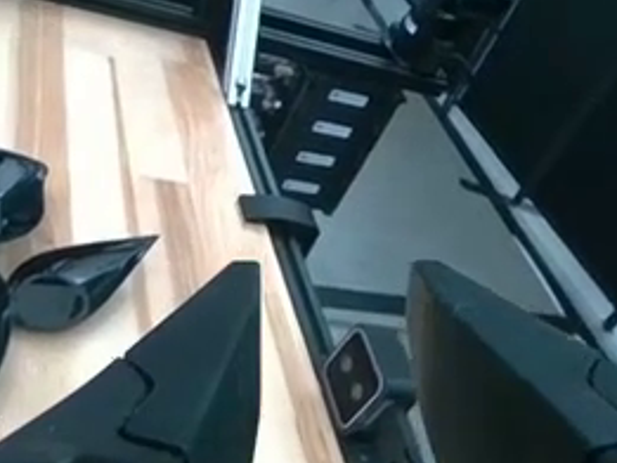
need distance the spot at pixel (244, 402) to the spot at pixel (213, 109)
a) 0.3 meters
b) 0.6 meters
c) 0.1 meters
d) 1.2 meters

b)

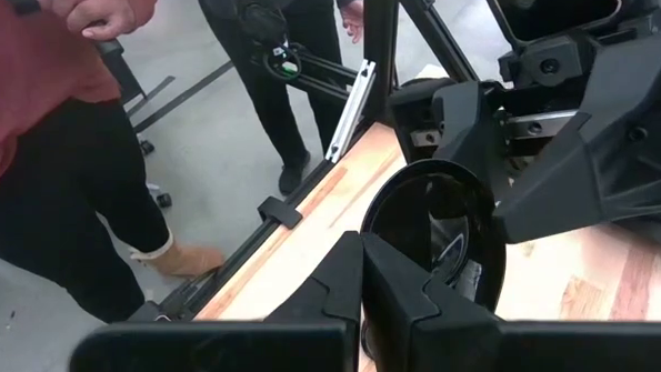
need distance the spot at pixel (257, 254) to the round glossy black mini plate at pixel (437, 207)
No need to be exact.

0.4 meters

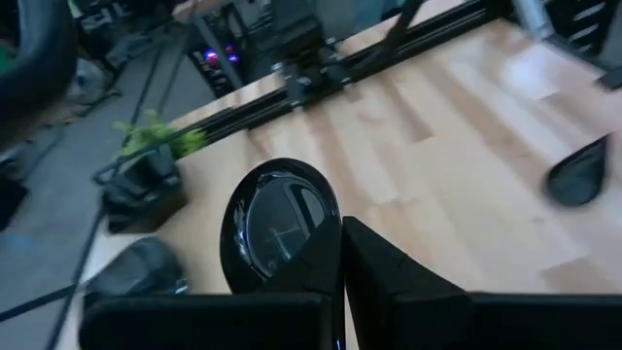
need distance the spot at pixel (211, 120) to the glossy black teardrop-shaped mini plate at pixel (277, 226)
a) 0.7 meters
b) 0.3 meters

a)

